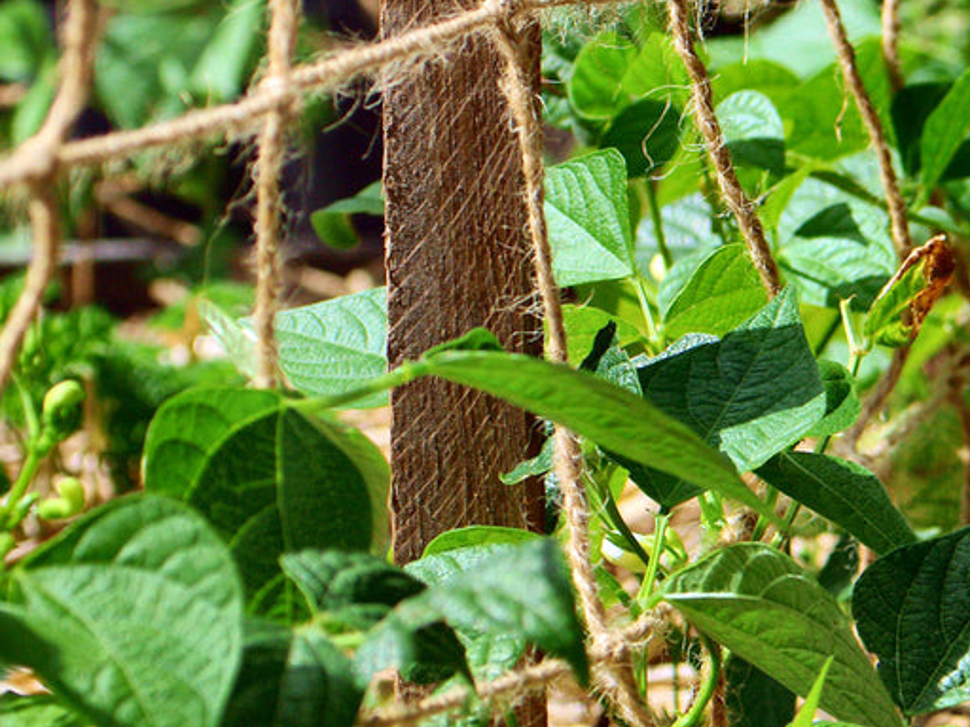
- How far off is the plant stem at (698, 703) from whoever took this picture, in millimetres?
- ~624 millimetres
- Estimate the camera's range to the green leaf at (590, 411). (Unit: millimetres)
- ~542 millimetres
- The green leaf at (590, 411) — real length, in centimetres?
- ~8.6 centimetres
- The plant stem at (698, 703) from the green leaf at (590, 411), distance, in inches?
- ~4.9 inches
